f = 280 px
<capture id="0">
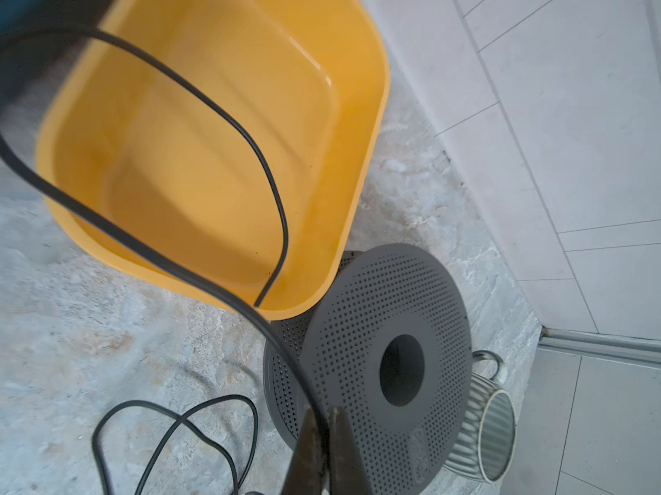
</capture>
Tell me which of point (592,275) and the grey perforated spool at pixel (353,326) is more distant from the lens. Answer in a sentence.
Point (592,275) is further.

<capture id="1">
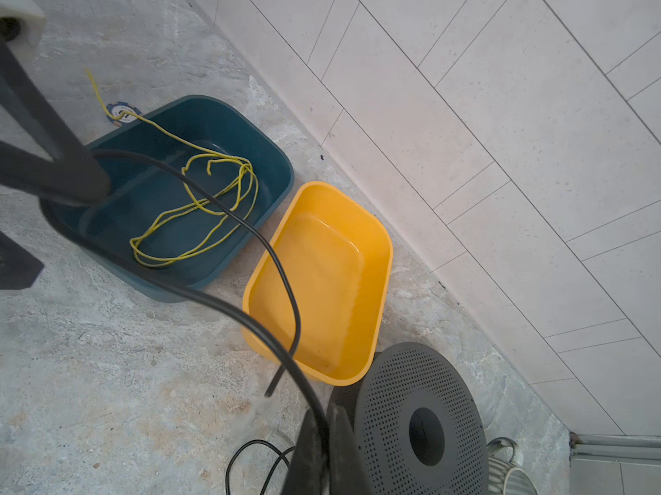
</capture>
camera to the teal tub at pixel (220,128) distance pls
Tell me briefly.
Looks like 399 millimetres.

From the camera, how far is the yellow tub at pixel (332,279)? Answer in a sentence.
The depth is 417 millimetres.

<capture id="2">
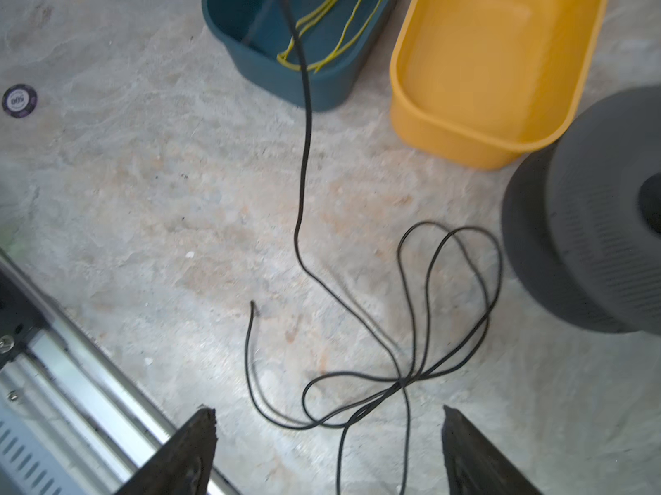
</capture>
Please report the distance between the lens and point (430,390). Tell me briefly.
Close to 269 millimetres.

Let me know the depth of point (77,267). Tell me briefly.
About 300 millimetres.

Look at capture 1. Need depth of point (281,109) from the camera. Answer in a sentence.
I'd estimate 540 millimetres.

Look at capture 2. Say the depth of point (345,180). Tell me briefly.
311 millimetres, roughly.

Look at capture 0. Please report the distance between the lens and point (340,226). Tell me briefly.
Approximately 210 millimetres.

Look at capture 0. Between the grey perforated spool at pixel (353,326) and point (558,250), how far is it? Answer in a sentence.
I'd say 423 millimetres.

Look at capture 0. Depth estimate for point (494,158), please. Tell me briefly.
403 millimetres.

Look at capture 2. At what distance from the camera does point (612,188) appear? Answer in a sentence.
It's roughly 234 millimetres from the lens.

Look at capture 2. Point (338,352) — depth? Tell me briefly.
Roughly 277 millimetres.

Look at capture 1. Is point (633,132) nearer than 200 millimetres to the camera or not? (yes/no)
no

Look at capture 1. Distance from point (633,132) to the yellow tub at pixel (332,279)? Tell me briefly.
Roughly 403 millimetres.

